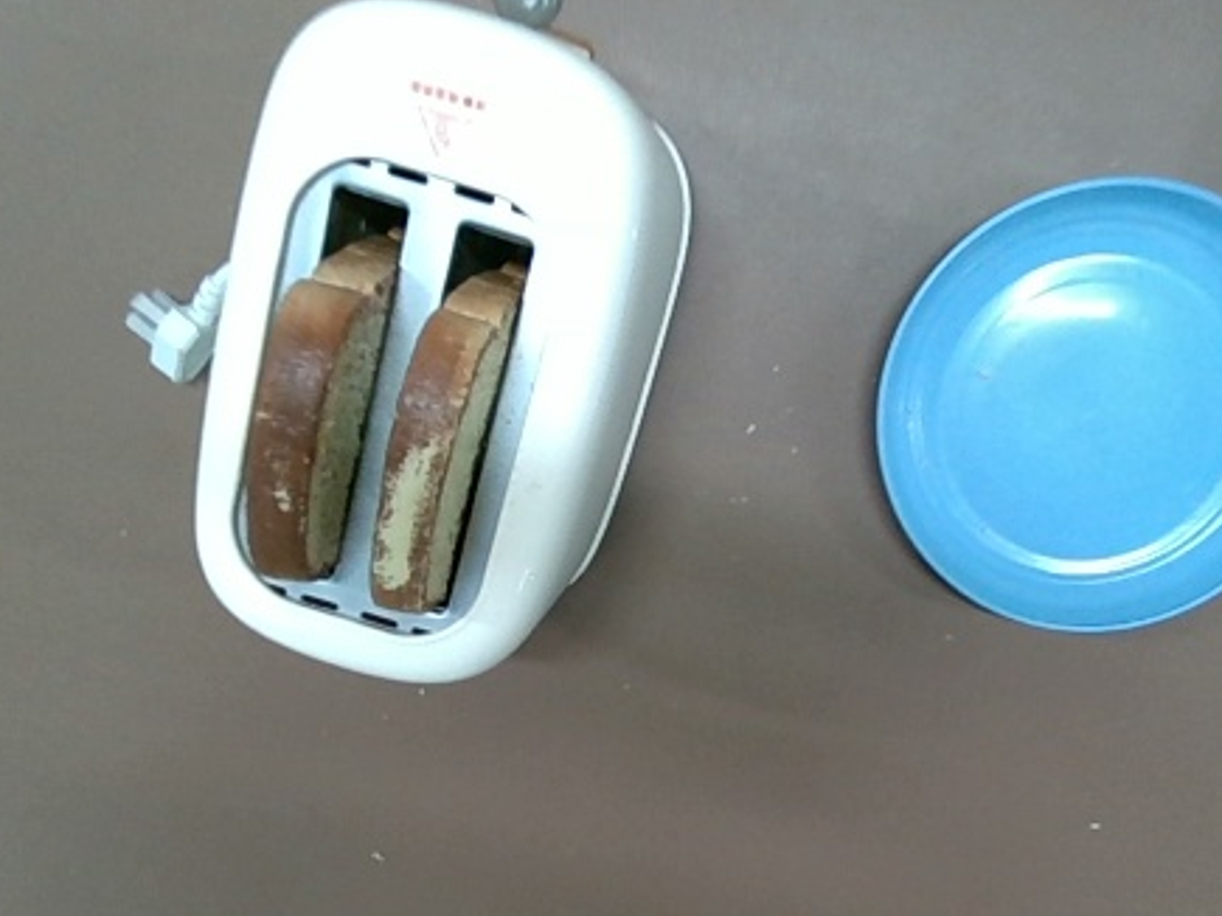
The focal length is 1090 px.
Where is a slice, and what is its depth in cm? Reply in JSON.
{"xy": [313, 403], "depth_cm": 31.3}
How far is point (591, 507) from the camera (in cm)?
41.7
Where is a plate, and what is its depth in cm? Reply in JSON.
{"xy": [1111, 389], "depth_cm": 49.1}
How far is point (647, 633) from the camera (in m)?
0.545
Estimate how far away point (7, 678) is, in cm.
57.5
